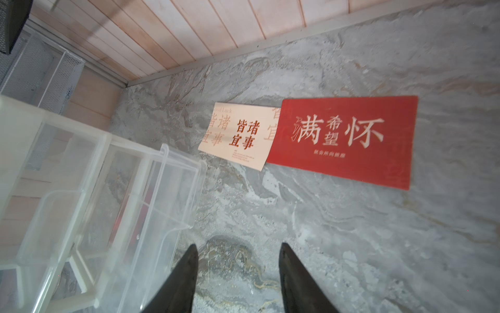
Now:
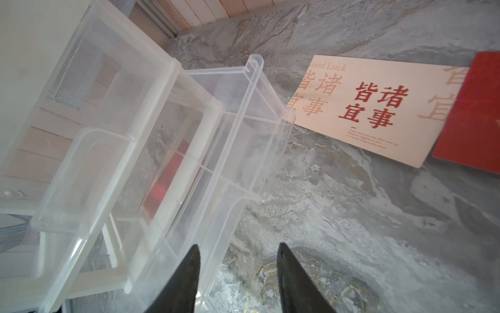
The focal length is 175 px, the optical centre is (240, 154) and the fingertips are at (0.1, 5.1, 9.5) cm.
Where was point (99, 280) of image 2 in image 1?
[71, 302]
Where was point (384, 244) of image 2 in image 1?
[253, 219]
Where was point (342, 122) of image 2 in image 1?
[230, 147]
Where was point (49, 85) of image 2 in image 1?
[20, 171]
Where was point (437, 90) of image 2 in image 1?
[270, 122]
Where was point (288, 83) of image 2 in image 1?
[203, 123]
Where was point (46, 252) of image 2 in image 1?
[25, 288]
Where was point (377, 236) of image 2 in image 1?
[249, 216]
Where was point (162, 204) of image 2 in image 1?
[117, 234]
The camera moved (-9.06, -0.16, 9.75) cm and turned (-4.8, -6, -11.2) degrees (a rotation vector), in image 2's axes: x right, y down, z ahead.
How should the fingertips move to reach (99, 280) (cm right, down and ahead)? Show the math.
In image 1: (71, 302)
Lens distortion: small, but non-square pixels can throw off triangulation
Depth ≈ 18.6 cm
Right of the camera ≈ -15.0 cm
Down from the camera ≈ 12.6 cm
From the fingertips = (right, down, depth) − fingertips = (-15.0, 12.6, 18.6) − (0.1, 5.1, 9.5) = (-15.1, 7.5, 9.1) cm
Between the fingers? no
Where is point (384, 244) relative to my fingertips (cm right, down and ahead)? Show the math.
In image 1: (253, 219)
Lens distortion: small
Without the rotation = (253, 219) rotated by (4.8, 6, 11.2) degrees = (260, 206)
Parallax in x = 260 − 384 = -124 px
Pixels from centre = 260 − 240 = 20 px
Depth = (focal length × move right − pixels from centre × move ahead) / parallax = (175 × (-9.06) − 20 × 9.75) / (-124) = (-1585.5 − 195) / (-124) = -1780.5 / (-124) = 14.4 cm
Right of the camera ≈ 12.0 cm
Down from the camera ≈ 6.9 cm
From the fingertips = (right, down, depth) − fingertips = (12.0, 6.9, 14.4) − (0.1, 5.1, 9.5) = (11.9, 1.8, 4.9) cm
Between the fingers? no
